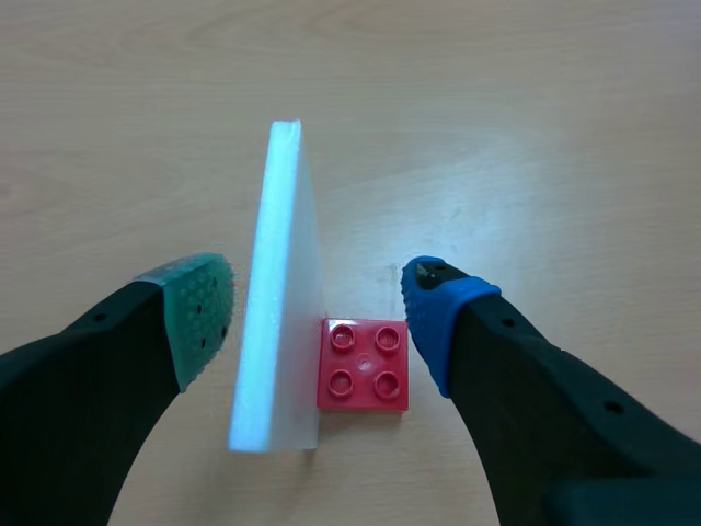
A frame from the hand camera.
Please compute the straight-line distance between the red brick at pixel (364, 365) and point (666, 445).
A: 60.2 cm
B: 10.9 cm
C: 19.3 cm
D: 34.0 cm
B
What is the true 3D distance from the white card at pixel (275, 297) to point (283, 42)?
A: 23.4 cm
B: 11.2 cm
A
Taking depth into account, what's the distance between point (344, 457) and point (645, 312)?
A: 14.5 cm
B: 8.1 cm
A
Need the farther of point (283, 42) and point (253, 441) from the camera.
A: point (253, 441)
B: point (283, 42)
B
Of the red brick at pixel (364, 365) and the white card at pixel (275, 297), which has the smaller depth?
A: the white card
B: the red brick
A
